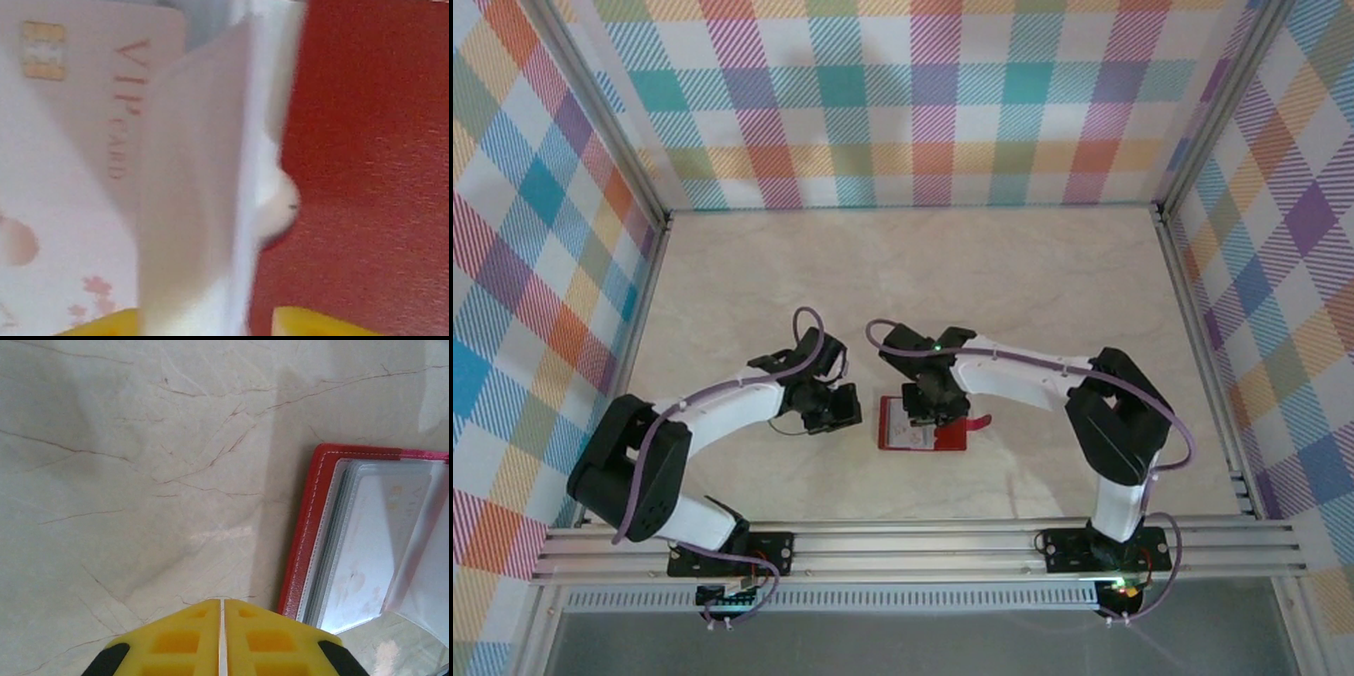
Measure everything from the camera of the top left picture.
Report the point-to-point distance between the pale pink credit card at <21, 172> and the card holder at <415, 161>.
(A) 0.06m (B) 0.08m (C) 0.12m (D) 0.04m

B

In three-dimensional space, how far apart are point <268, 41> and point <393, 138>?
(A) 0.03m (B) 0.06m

A

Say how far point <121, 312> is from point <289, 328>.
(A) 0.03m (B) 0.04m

A

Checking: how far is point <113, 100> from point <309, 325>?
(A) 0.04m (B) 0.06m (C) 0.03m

B

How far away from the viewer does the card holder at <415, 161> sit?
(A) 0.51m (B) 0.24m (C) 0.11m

C

